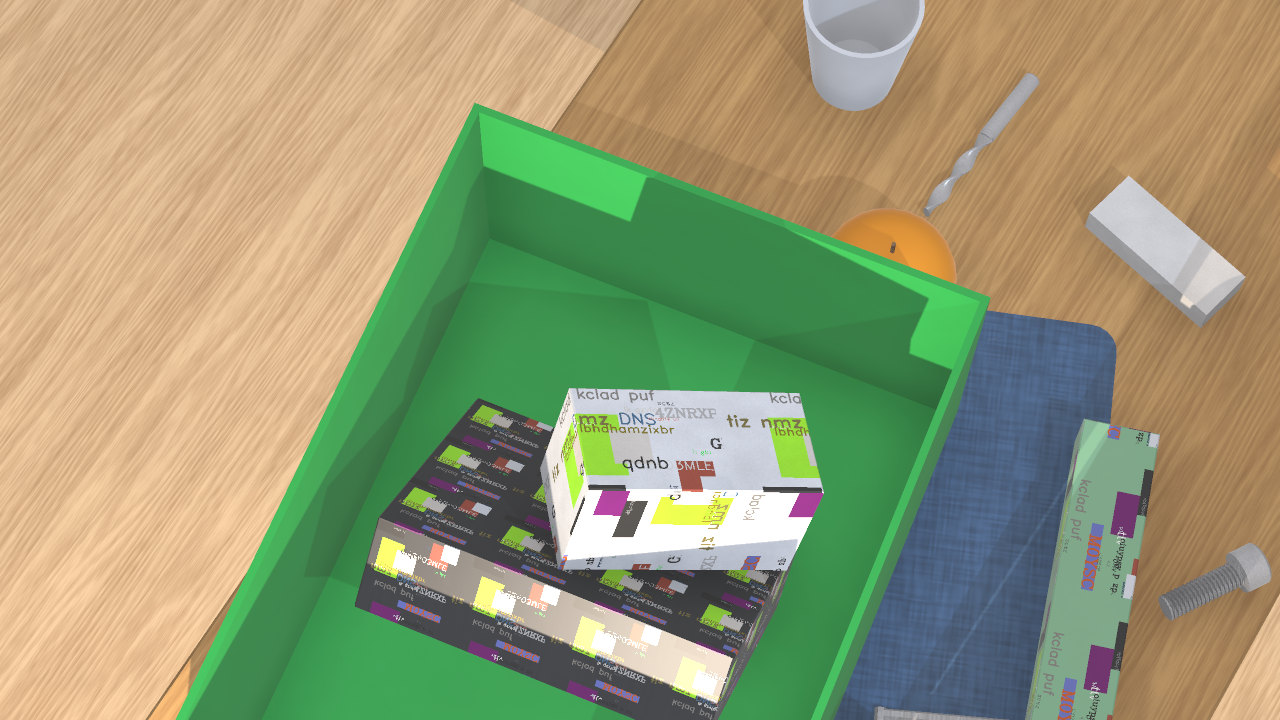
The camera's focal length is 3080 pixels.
| depth of the box @ [539, 615] (metres) | 1.61 |
| farthest of the block @ [1164, 251] and the spot at [140, 337] | spot at [140, 337] |
| depth of the spot at [541, 115] (metres) | 2.80 |
